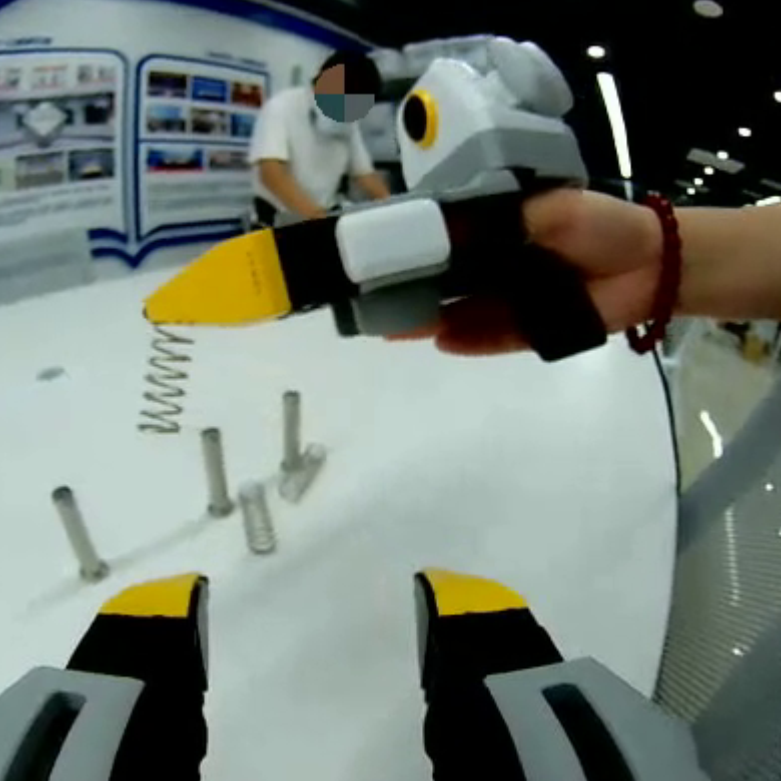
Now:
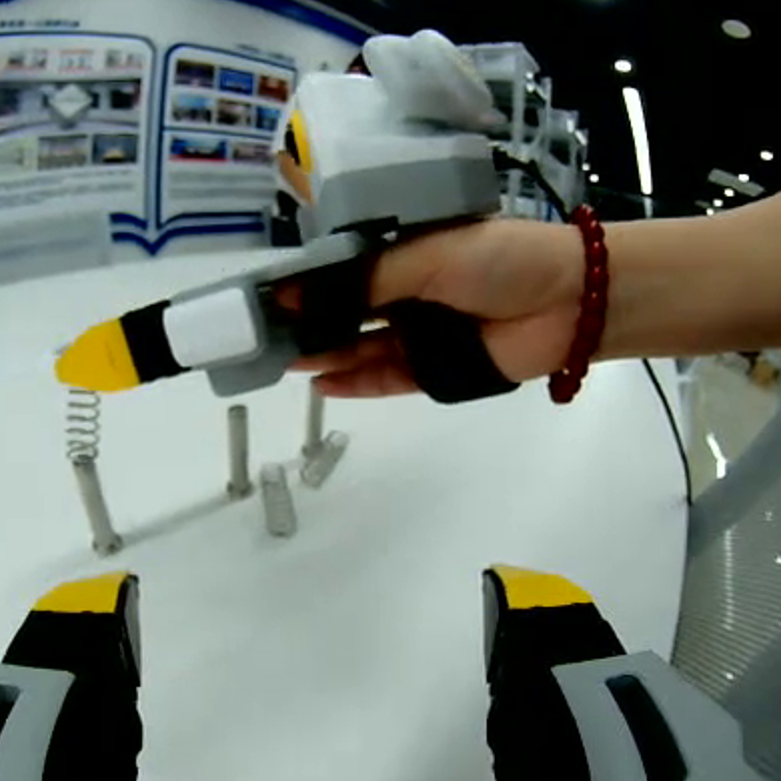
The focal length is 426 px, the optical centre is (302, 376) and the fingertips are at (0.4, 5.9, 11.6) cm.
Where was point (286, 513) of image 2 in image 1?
[265, 531]
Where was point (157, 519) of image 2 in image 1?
[141, 544]
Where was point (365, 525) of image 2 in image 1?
[347, 536]
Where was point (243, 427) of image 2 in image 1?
[218, 449]
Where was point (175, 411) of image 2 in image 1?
[146, 444]
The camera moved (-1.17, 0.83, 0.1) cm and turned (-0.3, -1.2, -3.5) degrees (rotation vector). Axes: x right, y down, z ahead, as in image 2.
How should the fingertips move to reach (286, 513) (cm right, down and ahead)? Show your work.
Same point in image 1: (265, 531)
Lens distortion: small
With the camera's turn undone = (265, 531) rotated by (0.3, 1.2, 3.5) degrees = (265, 526)
Disparity in x = 265 - 286 = -21 px
Pixels from centre = 265 - 302 = -37 px
Depth = (focal length * move right - pixels from centre * move ahead) / disparity = (426 * (-1.17) - (-37) * 0.1) / (-21) = (-498.42 - (-3.7)) / (-21) = -494.72 / (-21) = 23.6 cm
Right of the camera ~ -0.9 cm
Down from the camera ~ 7.9 cm
Offset = (right, down, depth) - fingertips = (-0.9, 7.9, 23.6) - (0.4, 5.9, 11.6) = (-1.3, 2.0, 12.0) cm
Between the fingers? no
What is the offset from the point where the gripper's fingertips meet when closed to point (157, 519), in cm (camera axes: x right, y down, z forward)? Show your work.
Same point in image 1: (141, 544)
Lens distortion: too large to triangulate
Estimated depth ~ 22.5 cm
Right of the camera ~ -8.4 cm
Down from the camera ~ 8.2 cm
Offset = (right, down, depth) - fingertips = (-8.4, 8.2, 22.5) - (0.4, 5.9, 11.6) = (-8.8, 2.3, 10.9) cm
Between the fingers? no
